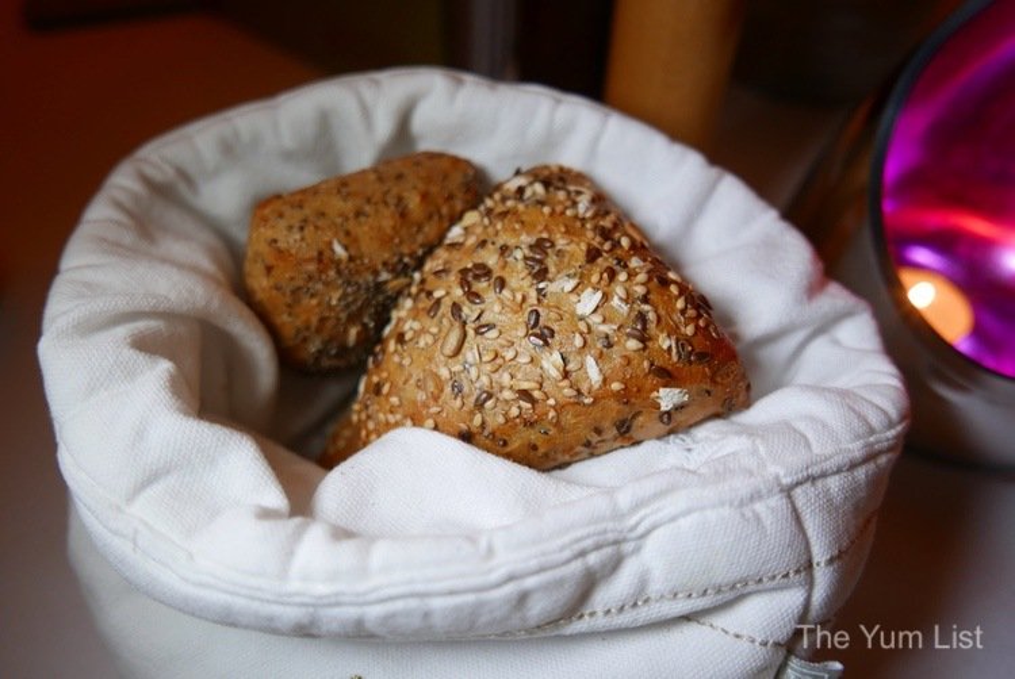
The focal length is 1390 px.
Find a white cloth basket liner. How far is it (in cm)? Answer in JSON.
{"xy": [432, 495], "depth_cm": 31.8}
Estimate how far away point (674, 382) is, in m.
0.330
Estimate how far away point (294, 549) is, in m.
0.296
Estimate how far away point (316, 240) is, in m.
0.372
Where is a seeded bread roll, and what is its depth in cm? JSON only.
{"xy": [546, 336], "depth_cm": 33.5}
